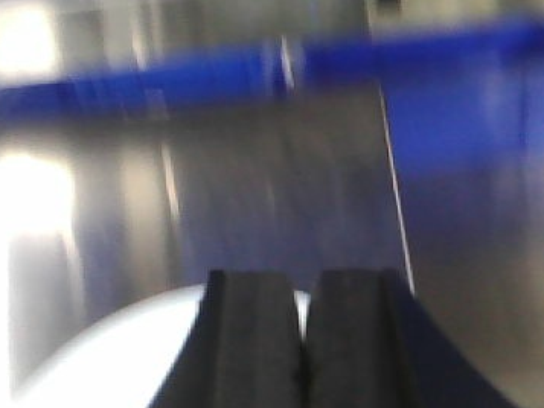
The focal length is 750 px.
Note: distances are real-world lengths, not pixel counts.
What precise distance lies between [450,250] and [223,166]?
0.585m

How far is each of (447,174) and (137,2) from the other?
2.467 ft

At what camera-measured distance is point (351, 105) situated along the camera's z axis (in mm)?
552

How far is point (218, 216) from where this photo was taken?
0.475 meters

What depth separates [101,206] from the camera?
1.636 ft

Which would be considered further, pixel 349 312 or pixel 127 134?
pixel 127 134

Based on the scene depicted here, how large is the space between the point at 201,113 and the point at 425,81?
22.55 inches

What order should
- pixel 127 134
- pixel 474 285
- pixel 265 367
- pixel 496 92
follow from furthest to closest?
pixel 496 92, pixel 474 285, pixel 127 134, pixel 265 367

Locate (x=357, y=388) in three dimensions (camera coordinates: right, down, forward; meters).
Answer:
(0.010, 0.022, 0.093)

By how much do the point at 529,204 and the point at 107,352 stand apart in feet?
2.694

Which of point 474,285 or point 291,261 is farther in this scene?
point 474,285

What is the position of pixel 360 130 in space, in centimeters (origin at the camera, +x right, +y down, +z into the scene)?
(6.2, -5.1, 52.6)

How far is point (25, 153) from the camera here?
0.565 metres

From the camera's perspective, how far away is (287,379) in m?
0.094

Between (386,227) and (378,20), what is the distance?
159 mm

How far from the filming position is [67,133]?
22.84 inches

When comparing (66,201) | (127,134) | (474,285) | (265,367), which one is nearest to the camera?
(265,367)

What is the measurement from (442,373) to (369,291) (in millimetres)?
21

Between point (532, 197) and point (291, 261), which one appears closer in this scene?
point (291, 261)

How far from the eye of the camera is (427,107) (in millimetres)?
1097

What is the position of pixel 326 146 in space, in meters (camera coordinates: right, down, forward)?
(0.037, -0.039, 0.515)

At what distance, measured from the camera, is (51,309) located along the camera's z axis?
1.417ft

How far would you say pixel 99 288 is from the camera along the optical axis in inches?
17.22
